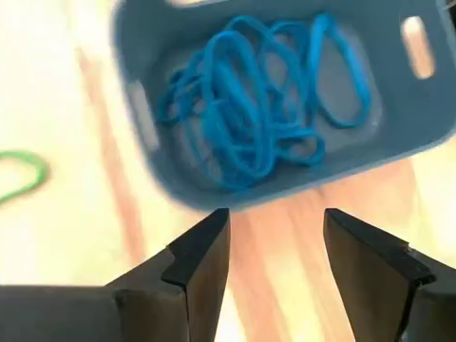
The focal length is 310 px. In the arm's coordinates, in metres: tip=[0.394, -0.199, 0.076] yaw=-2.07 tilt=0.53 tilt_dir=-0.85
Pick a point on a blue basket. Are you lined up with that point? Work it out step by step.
Blue basket: pixel (420, 107)
Where the gripper would land: (243, 224)
Offset right in the image ≈ 0.092 m
Offset up in the image ≈ 0.063 m
Image right, in the arm's axes = (cos(yaw), sin(yaw)) = (cos(-2.07), sin(-2.07)) = (-0.479, -0.878)
Image up, in the arm's axes = (-sin(yaw), cos(yaw)) = (0.878, -0.479)
Move = offset right × image right + offset up × image up = 0.092 × (-0.479, -0.878) + 0.063 × (0.878, -0.479) = (0.011, -0.111) m
New position = tip + move = (0.394, -0.199) + (0.011, -0.111) = (0.405, -0.310) m
Length of the move = √(0.011² + (-0.111)²) = 0.112 m
Lined up (within 0.02 m)? 0.112 ≥ 0.02, so no
